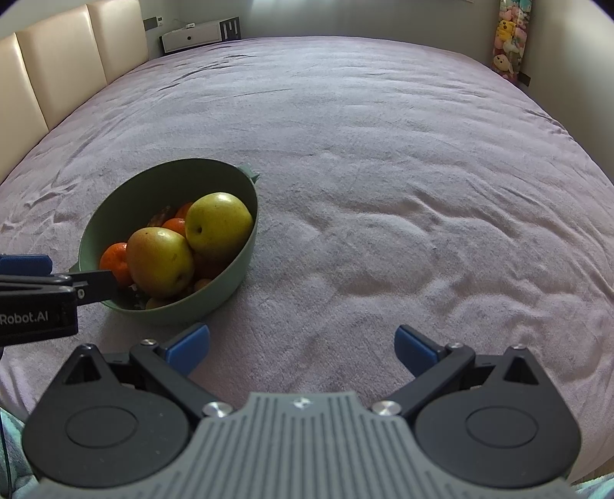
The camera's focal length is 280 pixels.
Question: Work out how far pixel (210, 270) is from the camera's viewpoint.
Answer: Roughly 24.9 cm

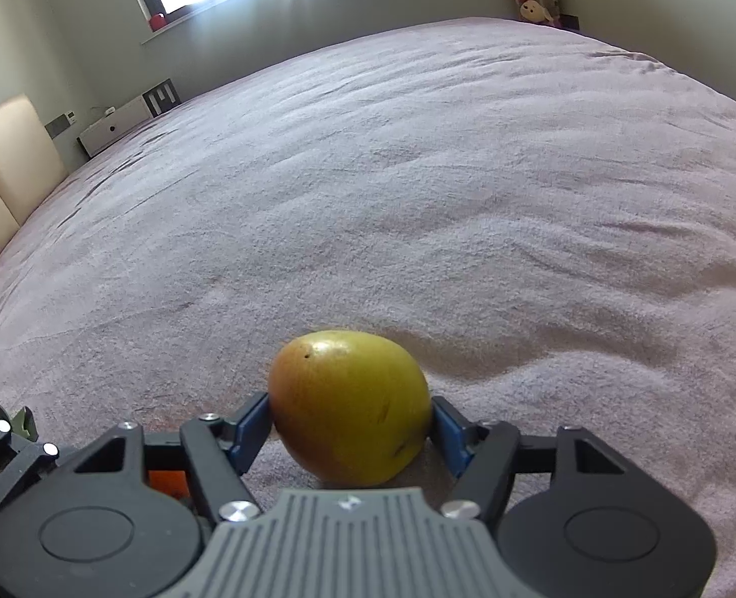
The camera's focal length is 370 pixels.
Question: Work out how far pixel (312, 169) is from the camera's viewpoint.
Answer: Roughly 36.6 cm

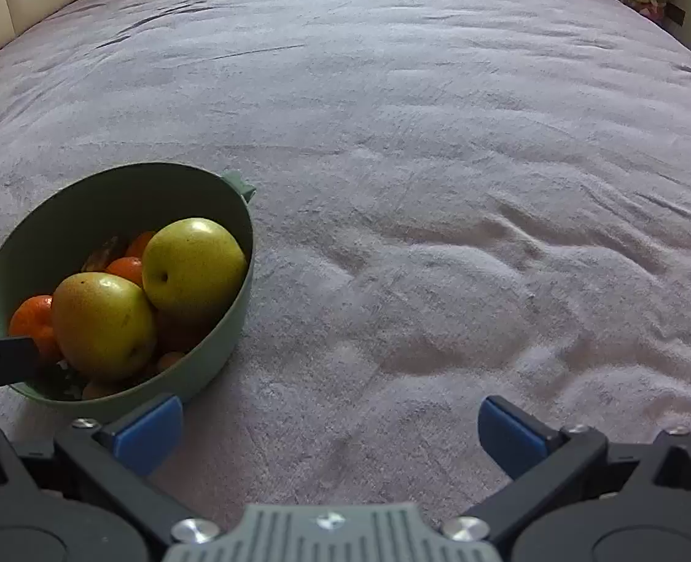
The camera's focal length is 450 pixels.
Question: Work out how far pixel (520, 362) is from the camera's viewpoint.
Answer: Roughly 27.9 cm

